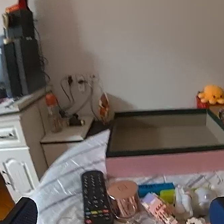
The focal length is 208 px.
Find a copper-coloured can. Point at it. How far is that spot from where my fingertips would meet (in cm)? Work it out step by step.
Where the fingertips would meet: at (121, 192), depth ≈ 13.1 cm
Copper-coloured can: at (124, 199), depth ≈ 28.0 cm
Ahead = object depth − fingertip depth = 28.0 − 13.1 = 14.9 cm
Right of the fingertips ≈ 0.4 cm
Down from the fingertips ≈ 5.0 cm
Straight-line distance = √(ahead² + right² + down²) = √(14.9² + 0.4² + 5.0²) = 15.7 cm
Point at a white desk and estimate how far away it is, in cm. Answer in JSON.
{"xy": [6, 119], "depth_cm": 102.2}
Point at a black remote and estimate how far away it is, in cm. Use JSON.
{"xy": [95, 201], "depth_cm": 32.2}
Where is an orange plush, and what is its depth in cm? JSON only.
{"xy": [216, 95], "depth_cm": 127.1}
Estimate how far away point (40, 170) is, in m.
1.241
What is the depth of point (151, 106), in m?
1.524
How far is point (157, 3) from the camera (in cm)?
121.1
